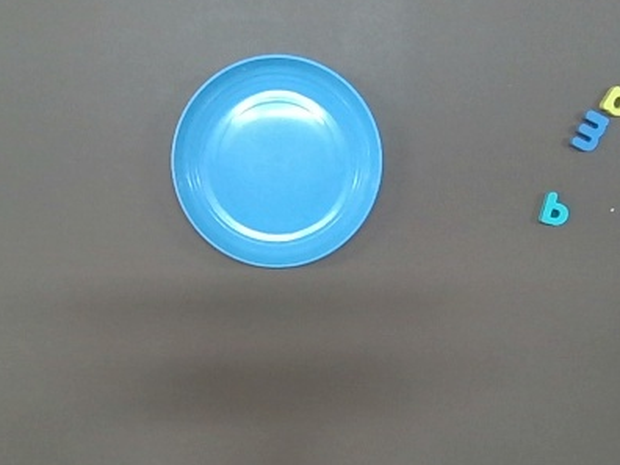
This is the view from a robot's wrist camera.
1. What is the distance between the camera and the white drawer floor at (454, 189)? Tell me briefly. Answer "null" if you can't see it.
null
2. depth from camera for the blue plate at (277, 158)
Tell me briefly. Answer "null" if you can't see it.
Close to 58.9 cm.
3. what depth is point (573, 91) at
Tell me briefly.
Looks like 60.5 cm.
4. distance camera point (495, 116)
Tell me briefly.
The camera is 60.4 cm from point (495, 116).
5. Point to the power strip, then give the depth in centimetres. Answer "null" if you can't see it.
null
